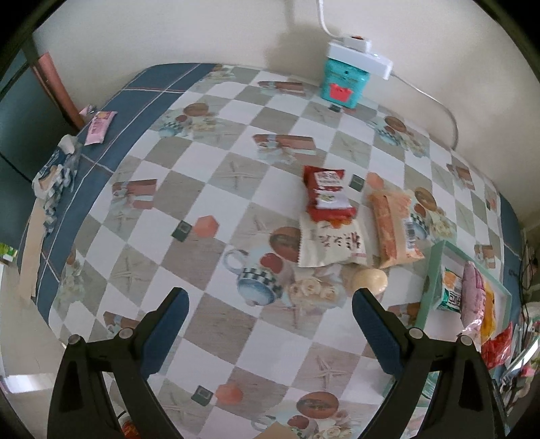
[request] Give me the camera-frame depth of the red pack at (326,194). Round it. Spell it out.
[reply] twenty-two centimetres
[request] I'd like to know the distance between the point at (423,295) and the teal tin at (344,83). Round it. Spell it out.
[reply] thirty-six centimetres
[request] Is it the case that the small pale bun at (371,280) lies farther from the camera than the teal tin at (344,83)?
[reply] no
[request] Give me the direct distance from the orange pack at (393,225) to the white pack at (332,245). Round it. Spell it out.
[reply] eight centimetres
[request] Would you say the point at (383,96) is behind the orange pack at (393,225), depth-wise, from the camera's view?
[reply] yes
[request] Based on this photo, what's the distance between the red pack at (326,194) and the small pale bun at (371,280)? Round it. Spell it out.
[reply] ten centimetres
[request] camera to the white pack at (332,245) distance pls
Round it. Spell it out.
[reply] twenty-two centimetres
